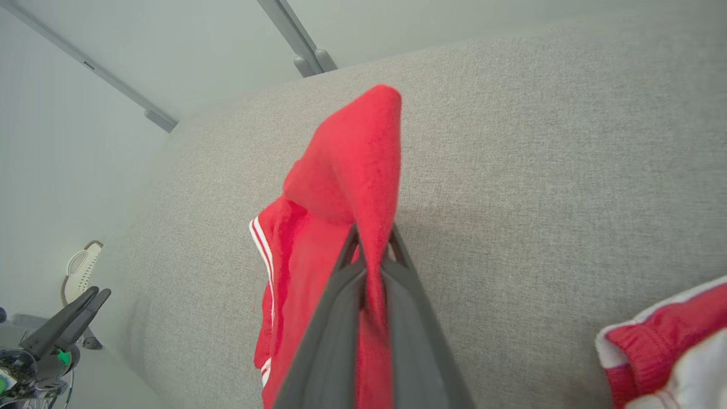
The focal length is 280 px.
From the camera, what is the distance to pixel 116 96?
3.564 feet

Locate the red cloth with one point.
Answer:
(346, 188)

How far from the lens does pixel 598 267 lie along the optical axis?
0.535ft

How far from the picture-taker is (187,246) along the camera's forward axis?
0.353 m

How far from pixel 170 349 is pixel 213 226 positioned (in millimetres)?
146

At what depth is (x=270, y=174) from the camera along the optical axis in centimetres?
33.5

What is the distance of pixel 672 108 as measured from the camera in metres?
0.187

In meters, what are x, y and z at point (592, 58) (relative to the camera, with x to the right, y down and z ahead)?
(0.196, -0.123, 0.234)

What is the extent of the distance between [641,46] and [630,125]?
9.1cm

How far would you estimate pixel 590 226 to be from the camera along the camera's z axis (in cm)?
17.4

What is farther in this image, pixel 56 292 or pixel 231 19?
pixel 56 292

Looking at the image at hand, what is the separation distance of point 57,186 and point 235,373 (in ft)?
3.886

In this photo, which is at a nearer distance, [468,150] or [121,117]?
[468,150]

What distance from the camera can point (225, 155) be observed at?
0.412 meters

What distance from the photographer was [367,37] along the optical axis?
655mm

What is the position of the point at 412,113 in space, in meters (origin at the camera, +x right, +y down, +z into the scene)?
(0.049, -0.089, 0.284)

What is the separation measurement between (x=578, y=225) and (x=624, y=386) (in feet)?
0.295
